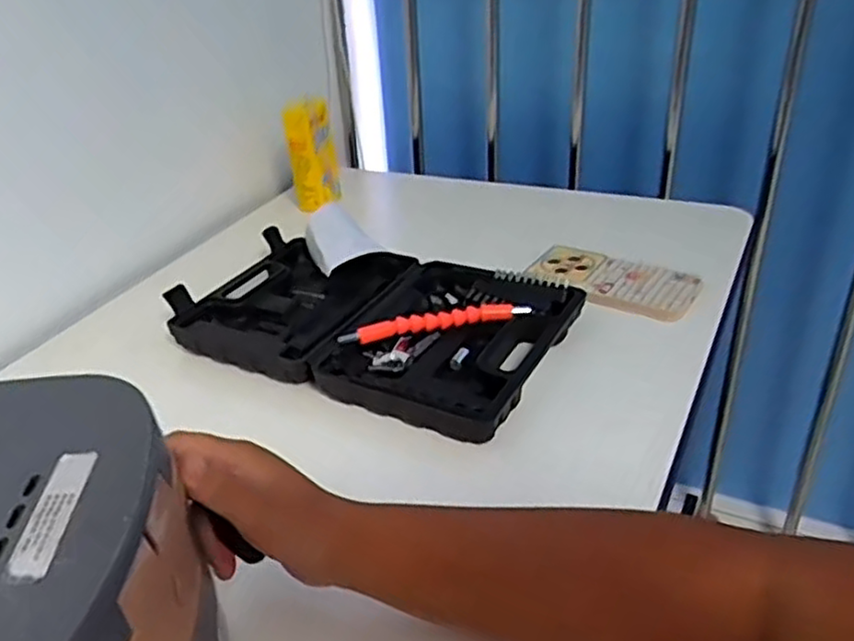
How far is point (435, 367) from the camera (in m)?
0.672
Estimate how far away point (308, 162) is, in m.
0.928
